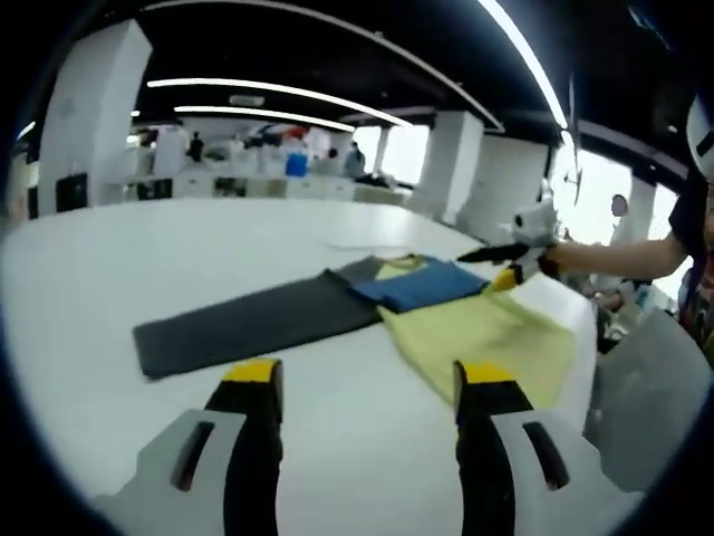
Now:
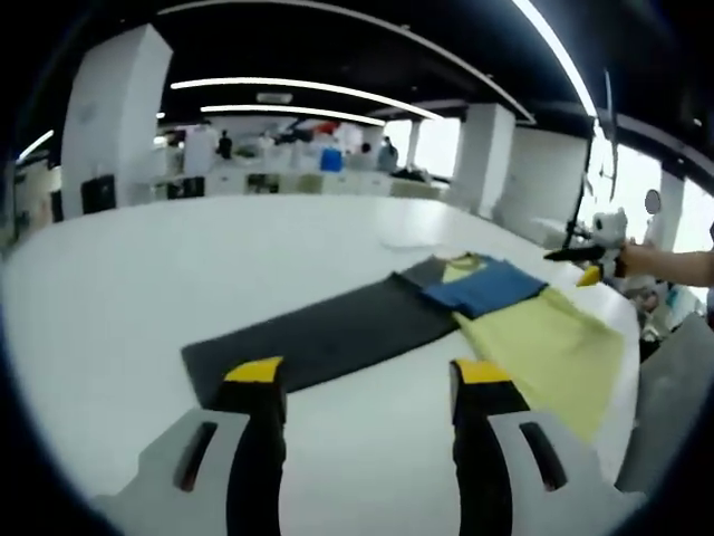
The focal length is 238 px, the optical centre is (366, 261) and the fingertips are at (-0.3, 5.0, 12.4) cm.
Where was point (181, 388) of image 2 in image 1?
[130, 370]
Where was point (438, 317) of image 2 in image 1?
[364, 311]
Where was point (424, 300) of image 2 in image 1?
[353, 295]
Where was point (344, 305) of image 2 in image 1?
[275, 297]
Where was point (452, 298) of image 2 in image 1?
[381, 294]
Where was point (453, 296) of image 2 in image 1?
[383, 292]
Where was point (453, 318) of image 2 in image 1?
[376, 312]
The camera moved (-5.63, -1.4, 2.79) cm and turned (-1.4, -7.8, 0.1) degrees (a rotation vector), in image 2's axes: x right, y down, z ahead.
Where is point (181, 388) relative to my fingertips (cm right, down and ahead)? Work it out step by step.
In image 1: (130, 370)
Lens distortion: too large to triangulate
Depth ≈ 13.9 cm
Right of the camera ≈ -16.4 cm
Down from the camera ≈ 11.2 cm
Offset = (right, down, depth) - fingertips = (-16.4, 11.2, 13.9) - (-0.3, 5.0, 12.4) = (-16.1, 6.2, 1.5) cm
Between the fingers? no
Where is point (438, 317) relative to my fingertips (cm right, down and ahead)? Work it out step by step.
In image 1: (364, 311)
Lens distortion: too large to triangulate
Depth ≈ 29.9 cm
Right of the camera ≈ 9.7 cm
Down from the camera ≈ 7.4 cm
Offset = (right, down, depth) - fingertips = (9.7, 7.4, 29.9) - (-0.3, 5.0, 12.4) = (10.0, 2.4, 17.5) cm
Between the fingers? no
